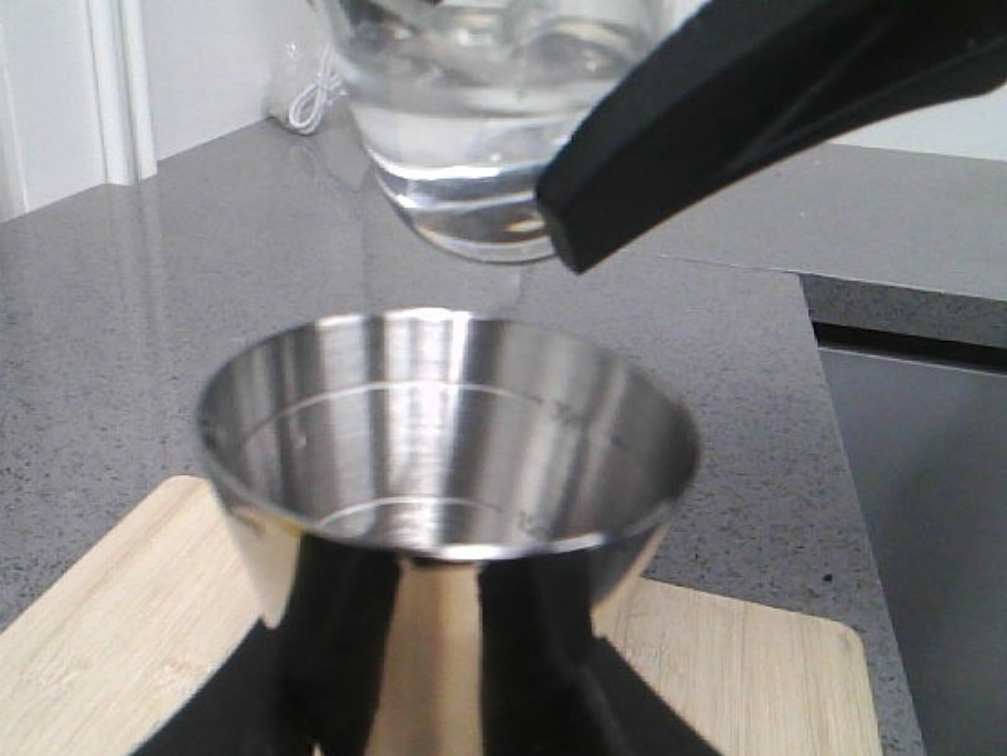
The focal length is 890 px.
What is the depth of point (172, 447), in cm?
43.9
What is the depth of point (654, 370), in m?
0.550
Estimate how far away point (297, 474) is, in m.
0.099
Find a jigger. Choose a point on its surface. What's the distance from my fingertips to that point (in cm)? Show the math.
Where the fingertips would meet: pixel (422, 655), depth ≈ 11.6 cm
Jigger: pixel (443, 481), depth ≈ 10.8 cm
Forward = object depth − fingertip depth = 10.8 − 11.6 = -0.8 cm
Right of the fingertips ≈ 0.3 cm
Down from the fingertips ≈ -2.3 cm
Straight-line distance = √(forward² + right² + down²) = √((-0.8)² + 0.3² + (-2.3)²) = 2.5 cm
